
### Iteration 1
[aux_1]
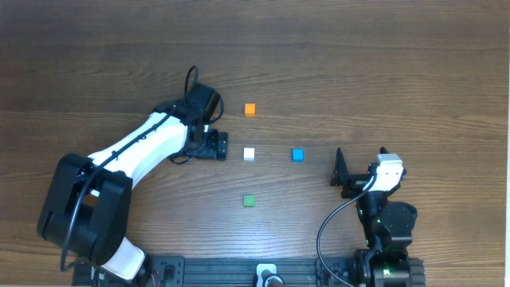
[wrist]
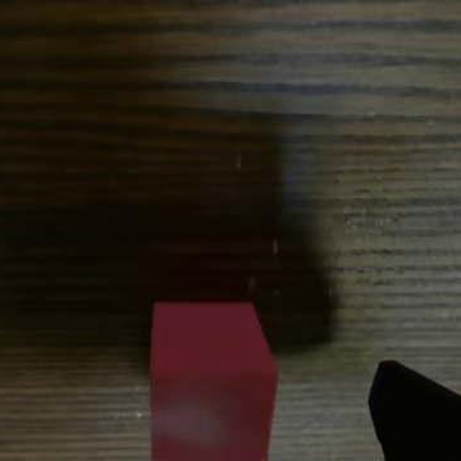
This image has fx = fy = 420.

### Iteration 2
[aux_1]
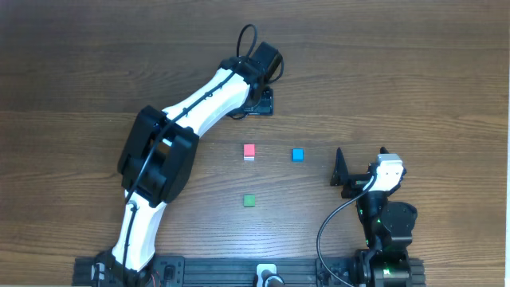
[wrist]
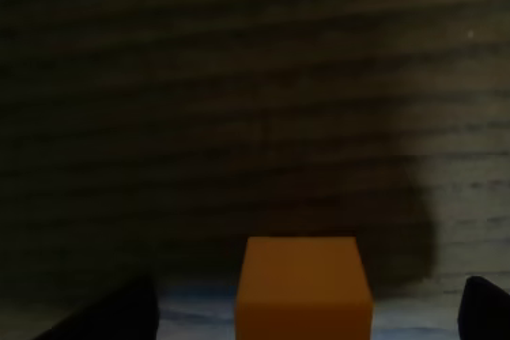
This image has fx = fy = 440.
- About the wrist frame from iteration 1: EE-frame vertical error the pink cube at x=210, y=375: Up by 1.4 centimeters.
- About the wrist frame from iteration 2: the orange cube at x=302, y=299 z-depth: 8.3 centimeters.
